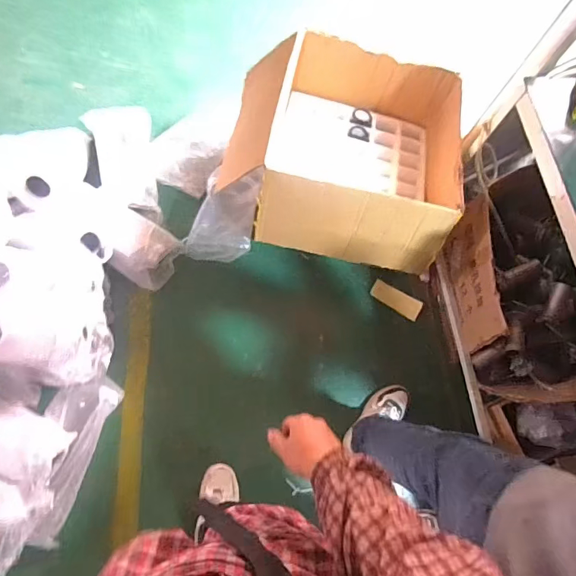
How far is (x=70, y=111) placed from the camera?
1652mm

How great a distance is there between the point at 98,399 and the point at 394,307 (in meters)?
1.012

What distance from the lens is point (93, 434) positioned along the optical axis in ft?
3.967

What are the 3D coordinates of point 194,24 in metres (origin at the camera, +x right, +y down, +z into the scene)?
(-0.410, -1.156, 1.860)

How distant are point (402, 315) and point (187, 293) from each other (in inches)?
29.94

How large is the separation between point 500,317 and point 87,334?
1142 millimetres

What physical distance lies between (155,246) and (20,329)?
443 millimetres

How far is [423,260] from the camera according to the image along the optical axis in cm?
129.2

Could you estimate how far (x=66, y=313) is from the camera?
1077 millimetres

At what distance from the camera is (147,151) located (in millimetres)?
1552

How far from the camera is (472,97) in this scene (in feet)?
4.281

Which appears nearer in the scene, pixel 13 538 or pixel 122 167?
pixel 13 538

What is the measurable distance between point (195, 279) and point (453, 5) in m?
1.166

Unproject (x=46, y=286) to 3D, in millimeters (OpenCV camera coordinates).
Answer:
(-627, -4, 1100)

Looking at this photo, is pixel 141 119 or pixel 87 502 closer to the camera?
pixel 87 502

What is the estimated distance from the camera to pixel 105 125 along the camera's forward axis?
1.531m

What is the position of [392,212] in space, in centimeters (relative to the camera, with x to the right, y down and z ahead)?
(29.2, -20.9, 118.1)

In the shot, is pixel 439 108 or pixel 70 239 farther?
pixel 439 108

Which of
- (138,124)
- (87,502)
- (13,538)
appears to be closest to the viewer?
(13,538)

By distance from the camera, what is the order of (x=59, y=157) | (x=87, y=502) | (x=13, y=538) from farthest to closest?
(x=59, y=157)
(x=87, y=502)
(x=13, y=538)

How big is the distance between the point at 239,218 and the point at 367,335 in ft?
1.988

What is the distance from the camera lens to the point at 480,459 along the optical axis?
0.721m

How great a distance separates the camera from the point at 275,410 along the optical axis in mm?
1395
